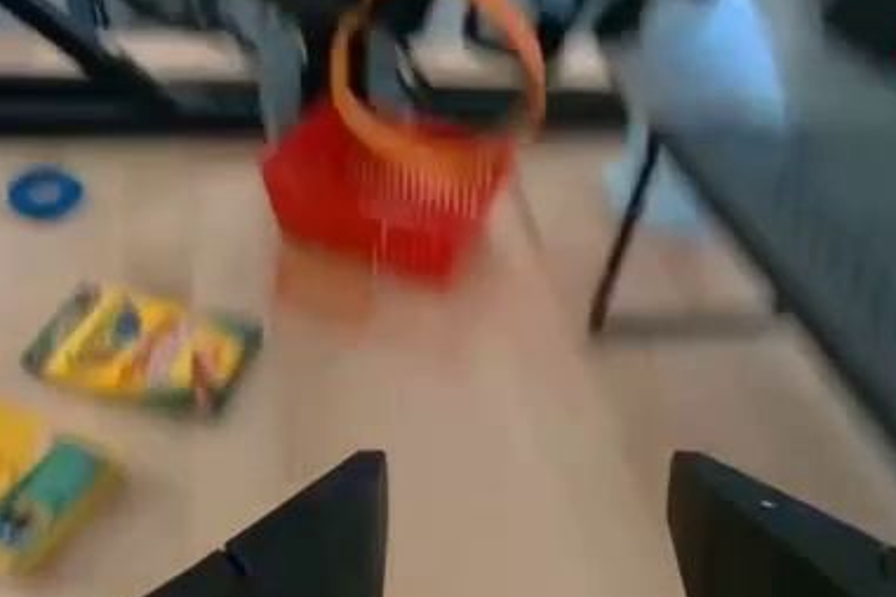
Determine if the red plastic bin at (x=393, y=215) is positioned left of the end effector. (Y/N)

Y

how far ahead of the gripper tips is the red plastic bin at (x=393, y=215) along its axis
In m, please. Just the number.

0.391

